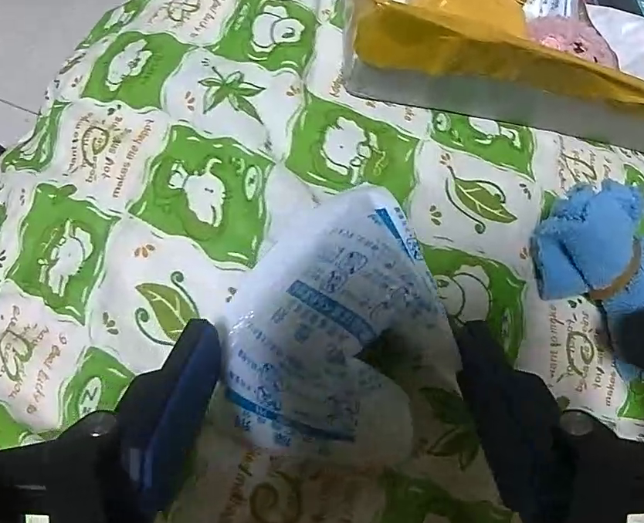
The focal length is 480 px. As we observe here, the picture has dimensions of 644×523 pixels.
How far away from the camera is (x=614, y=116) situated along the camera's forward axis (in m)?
0.165

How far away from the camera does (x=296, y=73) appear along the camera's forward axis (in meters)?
0.159

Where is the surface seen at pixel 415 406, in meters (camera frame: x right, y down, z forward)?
(0.025, 0.040, 0.125)

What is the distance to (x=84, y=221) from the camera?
0.143 metres

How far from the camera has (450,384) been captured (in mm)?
128

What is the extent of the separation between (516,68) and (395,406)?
11.4cm

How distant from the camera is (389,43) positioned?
0.453ft

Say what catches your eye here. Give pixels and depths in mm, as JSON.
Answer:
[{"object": "green patterned quilt", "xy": [201, 180], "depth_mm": 146}]

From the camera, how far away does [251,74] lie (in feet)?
0.527

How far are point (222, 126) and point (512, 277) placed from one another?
0.108m

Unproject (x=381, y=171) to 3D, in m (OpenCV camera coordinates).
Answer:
(0.020, -0.030, 0.156)

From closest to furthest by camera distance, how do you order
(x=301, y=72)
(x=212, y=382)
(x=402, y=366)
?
(x=212, y=382) < (x=402, y=366) < (x=301, y=72)

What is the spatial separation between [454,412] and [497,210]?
0.240 feet

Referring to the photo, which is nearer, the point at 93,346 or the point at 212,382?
the point at 212,382

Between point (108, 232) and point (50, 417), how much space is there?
2.41 inches

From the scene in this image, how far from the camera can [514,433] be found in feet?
0.246

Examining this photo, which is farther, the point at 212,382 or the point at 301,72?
the point at 301,72

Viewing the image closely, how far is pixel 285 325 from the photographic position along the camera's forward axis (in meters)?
0.103
